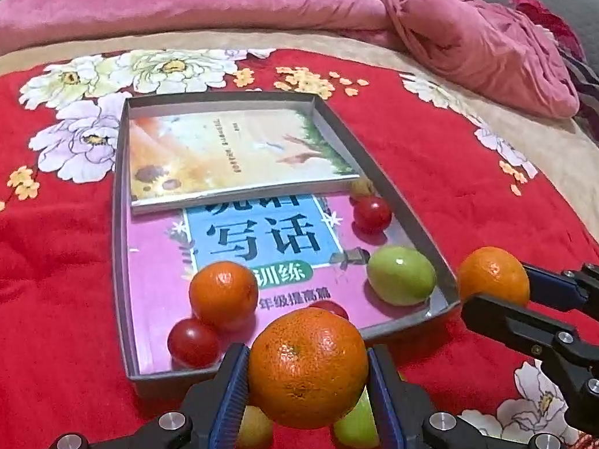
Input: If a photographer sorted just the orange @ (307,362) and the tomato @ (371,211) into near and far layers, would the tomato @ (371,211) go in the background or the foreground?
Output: the background
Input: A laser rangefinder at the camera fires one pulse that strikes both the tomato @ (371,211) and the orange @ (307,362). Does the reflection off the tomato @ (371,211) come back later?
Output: yes
